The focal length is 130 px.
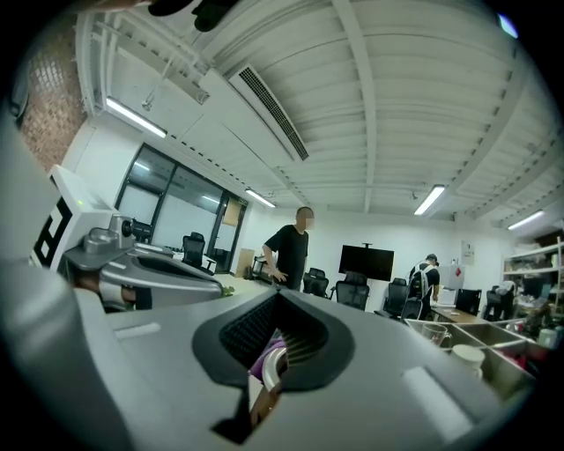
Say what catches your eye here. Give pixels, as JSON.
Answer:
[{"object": "purple cloth", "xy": [265, 360]}]

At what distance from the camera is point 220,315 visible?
0.057m

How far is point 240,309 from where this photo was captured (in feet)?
0.216

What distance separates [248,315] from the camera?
2.55 inches
